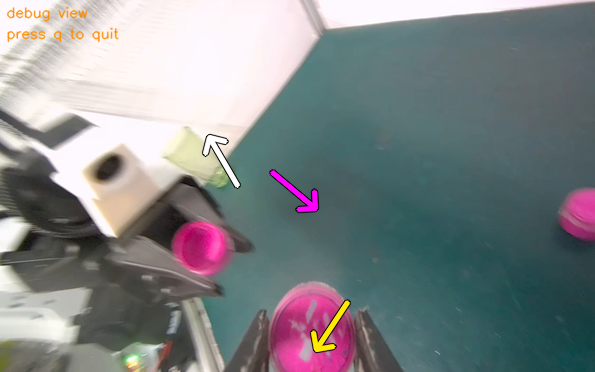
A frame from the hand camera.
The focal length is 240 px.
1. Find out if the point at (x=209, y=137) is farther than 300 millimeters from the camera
Yes
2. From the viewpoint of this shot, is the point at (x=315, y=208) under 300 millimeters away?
No
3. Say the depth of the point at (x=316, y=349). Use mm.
84 millimeters
